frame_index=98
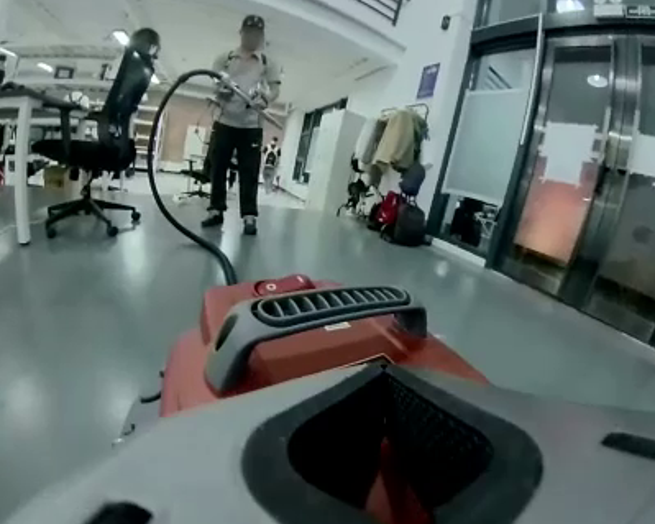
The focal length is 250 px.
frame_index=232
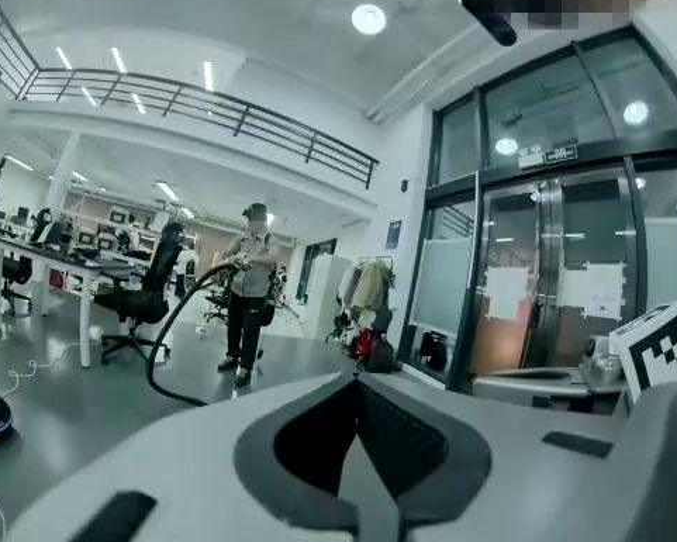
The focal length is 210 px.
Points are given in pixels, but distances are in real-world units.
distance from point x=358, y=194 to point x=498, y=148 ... 2.42 m
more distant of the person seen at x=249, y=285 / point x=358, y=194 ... Point x=358, y=194
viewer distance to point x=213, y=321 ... 3.88 m
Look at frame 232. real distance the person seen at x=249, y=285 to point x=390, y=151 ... 3.75 m
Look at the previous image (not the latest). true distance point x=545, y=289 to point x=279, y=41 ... 4.89 m
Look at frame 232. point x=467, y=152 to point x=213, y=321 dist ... 5.50 m
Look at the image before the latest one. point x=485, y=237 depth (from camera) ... 2.30 m
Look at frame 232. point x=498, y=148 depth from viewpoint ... 2.23 m
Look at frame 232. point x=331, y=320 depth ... 4.16 m
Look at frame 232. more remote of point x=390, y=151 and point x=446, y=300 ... Point x=390, y=151
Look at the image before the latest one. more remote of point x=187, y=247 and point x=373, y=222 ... Point x=373, y=222
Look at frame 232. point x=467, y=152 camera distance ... 2.71 m
